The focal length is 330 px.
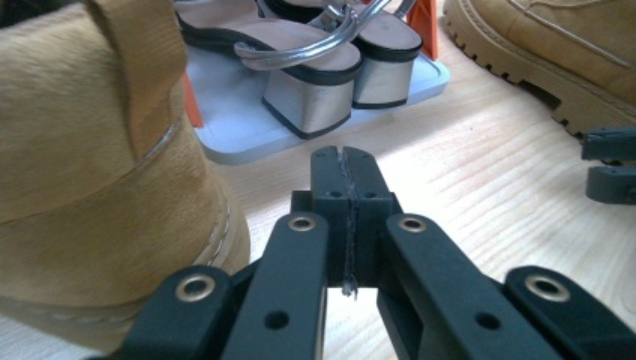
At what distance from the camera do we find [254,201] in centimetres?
20.4

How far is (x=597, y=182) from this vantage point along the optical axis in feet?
0.67

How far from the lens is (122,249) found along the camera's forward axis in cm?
9.5

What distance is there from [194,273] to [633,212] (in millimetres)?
340

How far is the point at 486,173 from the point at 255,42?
197 millimetres

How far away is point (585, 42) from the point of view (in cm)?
27.1

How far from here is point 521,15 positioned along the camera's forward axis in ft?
1.00

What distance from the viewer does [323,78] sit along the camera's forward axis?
19.3 centimetres

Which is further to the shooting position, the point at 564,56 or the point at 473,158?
the point at 564,56

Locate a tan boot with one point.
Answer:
[96, 150]

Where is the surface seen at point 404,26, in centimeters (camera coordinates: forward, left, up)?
(24.2, -6.4, 11.5)

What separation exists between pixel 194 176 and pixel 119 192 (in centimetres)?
2.7

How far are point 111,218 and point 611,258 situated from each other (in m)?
0.30

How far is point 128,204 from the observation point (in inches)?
3.47

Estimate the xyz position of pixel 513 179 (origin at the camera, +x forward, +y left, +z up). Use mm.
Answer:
(257, -156, 1)

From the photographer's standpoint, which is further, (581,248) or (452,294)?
(581,248)

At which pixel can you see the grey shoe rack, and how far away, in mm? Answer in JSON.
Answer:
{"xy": [248, 126], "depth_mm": 227}

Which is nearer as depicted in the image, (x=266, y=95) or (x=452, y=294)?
(x=452, y=294)

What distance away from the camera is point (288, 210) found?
20.5cm
